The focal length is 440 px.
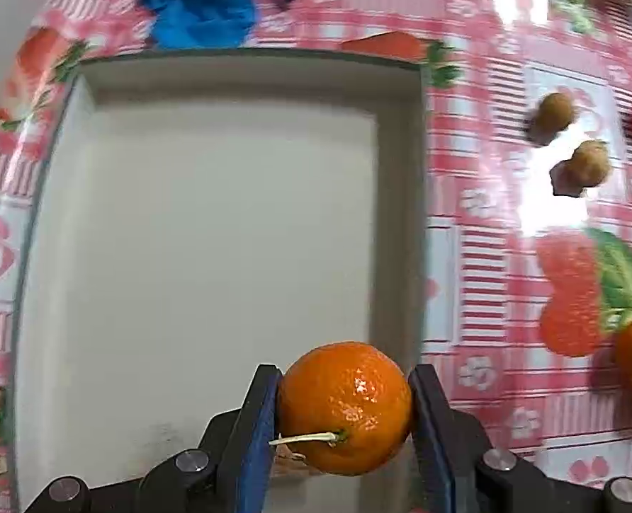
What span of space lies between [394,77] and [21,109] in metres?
0.24

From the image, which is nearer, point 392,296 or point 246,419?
point 246,419

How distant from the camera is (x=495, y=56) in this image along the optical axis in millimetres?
249

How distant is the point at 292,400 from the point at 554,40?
30.2 centimetres

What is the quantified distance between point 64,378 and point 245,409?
178 mm

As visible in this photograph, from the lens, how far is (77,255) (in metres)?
0.23

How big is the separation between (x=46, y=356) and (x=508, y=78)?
1.086 ft

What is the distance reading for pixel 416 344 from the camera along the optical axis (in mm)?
188

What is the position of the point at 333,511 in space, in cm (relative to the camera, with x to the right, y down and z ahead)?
(0.7, 13.0, 19.6)

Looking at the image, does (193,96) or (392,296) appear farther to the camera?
(193,96)

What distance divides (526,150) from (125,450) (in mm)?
288

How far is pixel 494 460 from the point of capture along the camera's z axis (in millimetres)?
72

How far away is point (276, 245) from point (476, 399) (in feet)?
0.43

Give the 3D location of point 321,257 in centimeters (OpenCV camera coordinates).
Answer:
(0.3, 0.1, 22.3)

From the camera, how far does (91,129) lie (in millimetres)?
243

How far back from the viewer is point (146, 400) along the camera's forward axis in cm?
20.9

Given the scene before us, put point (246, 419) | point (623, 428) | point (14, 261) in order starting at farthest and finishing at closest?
1. point (14, 261)
2. point (623, 428)
3. point (246, 419)

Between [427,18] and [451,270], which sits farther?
[427,18]

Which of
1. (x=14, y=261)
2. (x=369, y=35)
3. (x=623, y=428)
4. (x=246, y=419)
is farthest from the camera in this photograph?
(x=369, y=35)

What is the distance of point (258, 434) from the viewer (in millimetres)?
87

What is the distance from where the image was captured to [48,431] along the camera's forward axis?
0.21 m

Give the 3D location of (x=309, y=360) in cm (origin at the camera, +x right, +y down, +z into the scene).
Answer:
(-0.2, 2.6, 10.7)

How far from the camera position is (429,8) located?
0.847 feet
